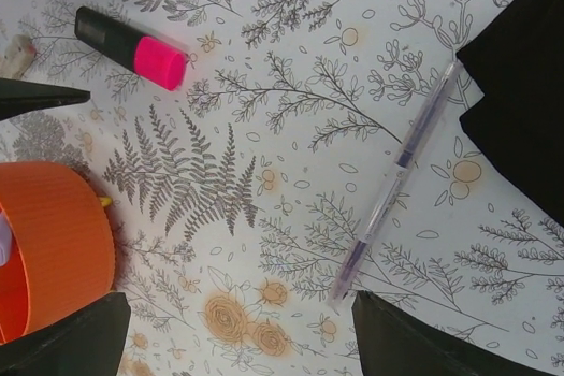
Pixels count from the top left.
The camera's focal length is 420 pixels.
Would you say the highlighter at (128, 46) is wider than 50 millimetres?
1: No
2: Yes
1: No
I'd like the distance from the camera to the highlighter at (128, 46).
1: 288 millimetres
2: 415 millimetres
1: 288 millimetres
